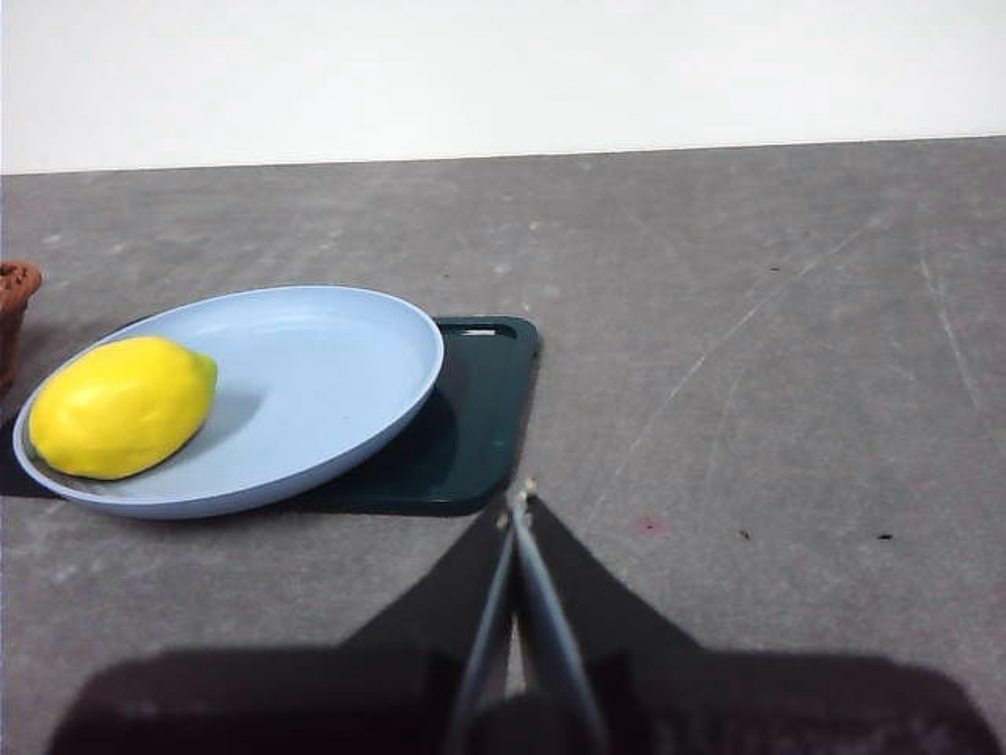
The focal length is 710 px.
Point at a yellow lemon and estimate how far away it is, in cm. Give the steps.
Location: (120, 405)
Endpoints: (88, 352), (161, 460)
Size in the image = √((161 - 88)² + (460 - 352)²) = 130 px
Real size ≈ 5.7 cm
Distance from the camera = focal length · real size / size in the image = 710 · 5.7 / 130 = 31.1 cm
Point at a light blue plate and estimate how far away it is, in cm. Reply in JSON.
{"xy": [329, 379], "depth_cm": 38.3}
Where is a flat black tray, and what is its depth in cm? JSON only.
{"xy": [472, 409], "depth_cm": 35.8}
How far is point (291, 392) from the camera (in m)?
0.375
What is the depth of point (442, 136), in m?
0.741
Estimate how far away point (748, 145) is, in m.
0.710
